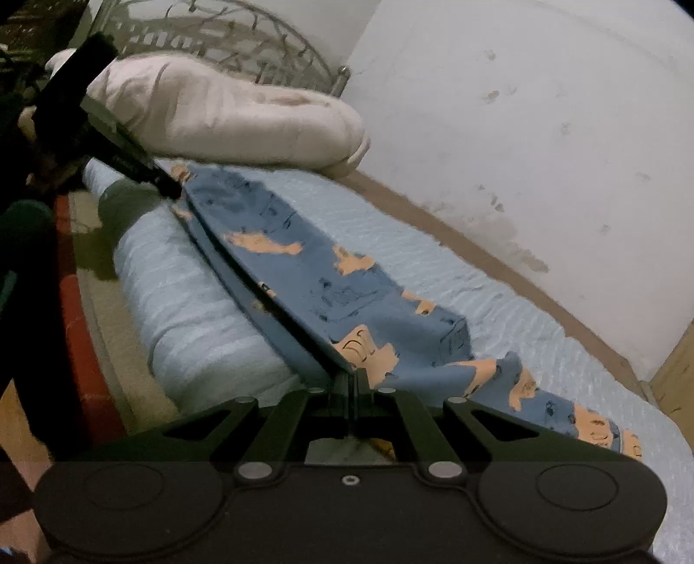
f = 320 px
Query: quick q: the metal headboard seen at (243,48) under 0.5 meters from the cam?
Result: No.
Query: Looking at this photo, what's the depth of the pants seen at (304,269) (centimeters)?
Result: Around 29 centimeters.
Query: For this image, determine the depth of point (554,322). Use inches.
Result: 22 inches.
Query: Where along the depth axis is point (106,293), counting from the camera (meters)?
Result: 0.23 meters.
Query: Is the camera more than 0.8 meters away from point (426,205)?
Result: Yes.
